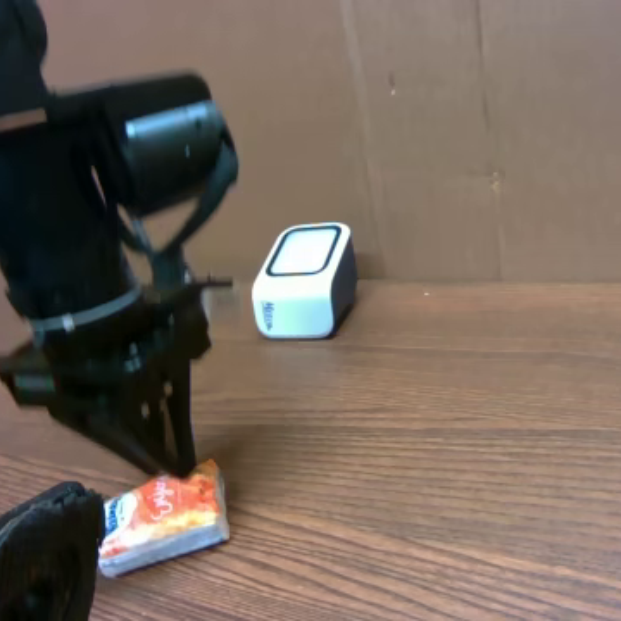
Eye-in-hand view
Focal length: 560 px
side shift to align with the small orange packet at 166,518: 13.5 cm left
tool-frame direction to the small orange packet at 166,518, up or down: down
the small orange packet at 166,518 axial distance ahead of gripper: 17.9 cm
